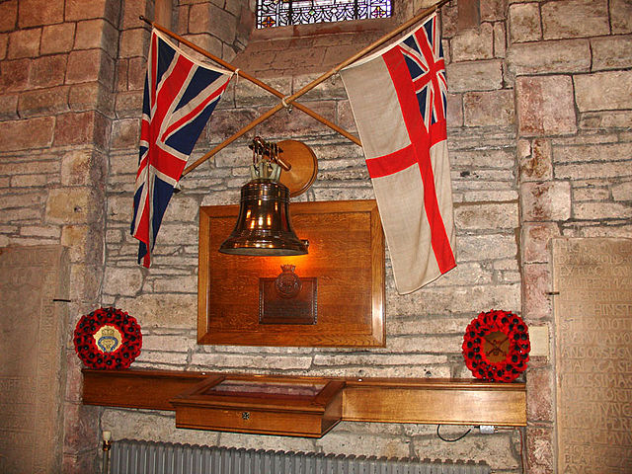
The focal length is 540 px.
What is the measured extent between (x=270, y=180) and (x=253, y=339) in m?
1.17

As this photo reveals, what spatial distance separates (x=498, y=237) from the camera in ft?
10.5

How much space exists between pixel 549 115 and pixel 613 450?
185 cm

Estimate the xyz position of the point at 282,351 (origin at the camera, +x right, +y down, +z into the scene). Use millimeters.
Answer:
(-210, 724, 3398)

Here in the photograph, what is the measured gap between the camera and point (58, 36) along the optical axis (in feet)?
12.7

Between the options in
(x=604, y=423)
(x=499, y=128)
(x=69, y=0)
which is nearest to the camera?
(x=604, y=423)

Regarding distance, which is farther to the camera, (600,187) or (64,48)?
(64,48)

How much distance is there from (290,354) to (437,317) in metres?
0.94

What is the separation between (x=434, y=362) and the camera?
320cm

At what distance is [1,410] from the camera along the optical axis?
353 cm

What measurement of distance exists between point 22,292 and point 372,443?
2.50 m

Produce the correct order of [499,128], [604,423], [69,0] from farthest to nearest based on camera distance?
1. [69,0]
2. [499,128]
3. [604,423]

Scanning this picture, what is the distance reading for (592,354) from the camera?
112 inches

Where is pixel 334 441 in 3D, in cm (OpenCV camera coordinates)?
(11, 125, 326)

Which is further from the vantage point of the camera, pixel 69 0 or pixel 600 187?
pixel 69 0

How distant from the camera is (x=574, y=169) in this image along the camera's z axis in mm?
3051

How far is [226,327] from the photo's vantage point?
3449mm

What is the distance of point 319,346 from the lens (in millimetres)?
3275

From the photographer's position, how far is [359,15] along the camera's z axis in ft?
13.3

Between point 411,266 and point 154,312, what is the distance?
5.99ft

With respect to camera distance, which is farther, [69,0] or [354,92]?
[69,0]

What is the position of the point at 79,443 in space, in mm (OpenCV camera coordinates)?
(-1526, 1335, 3453)

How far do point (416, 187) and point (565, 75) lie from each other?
1172 millimetres
